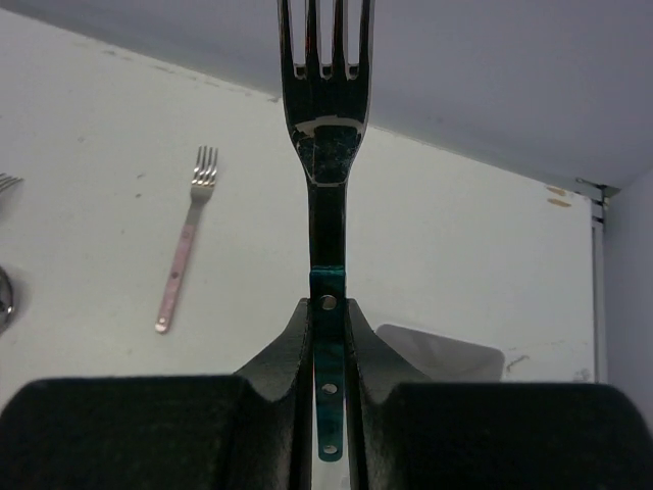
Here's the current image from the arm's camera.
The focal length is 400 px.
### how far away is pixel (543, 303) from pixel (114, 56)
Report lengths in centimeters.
Estimated: 62.8 centimeters.

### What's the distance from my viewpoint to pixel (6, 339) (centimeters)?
It's roughly 36.0 centimeters from the lens.

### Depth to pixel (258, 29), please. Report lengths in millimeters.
It's roughly 506 millimeters from the lens.

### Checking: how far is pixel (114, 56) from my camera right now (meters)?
0.534 meters.

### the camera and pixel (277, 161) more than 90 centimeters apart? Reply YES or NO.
NO

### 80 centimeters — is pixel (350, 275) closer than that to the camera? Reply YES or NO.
YES

